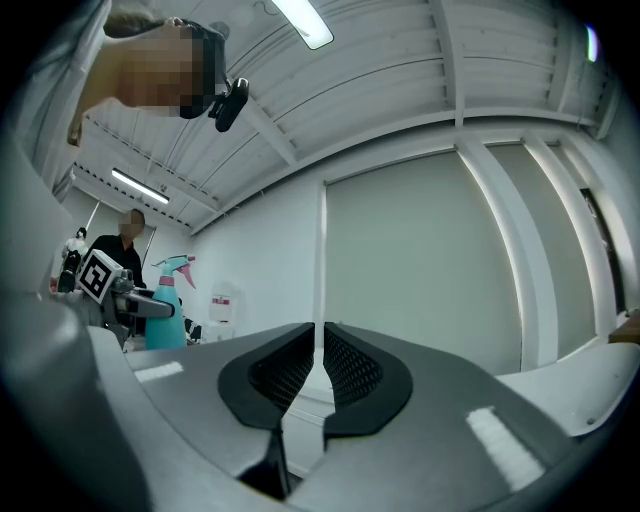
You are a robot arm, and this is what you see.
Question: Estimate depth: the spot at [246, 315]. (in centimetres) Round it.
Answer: 144 centimetres.

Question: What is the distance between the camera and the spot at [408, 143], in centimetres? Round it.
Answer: 120 centimetres.

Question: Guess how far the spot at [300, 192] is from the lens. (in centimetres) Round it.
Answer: 169 centimetres.

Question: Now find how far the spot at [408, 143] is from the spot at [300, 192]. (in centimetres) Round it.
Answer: 128 centimetres.

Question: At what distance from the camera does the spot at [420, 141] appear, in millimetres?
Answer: 1149 millimetres.

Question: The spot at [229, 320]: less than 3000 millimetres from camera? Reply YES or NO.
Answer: YES.

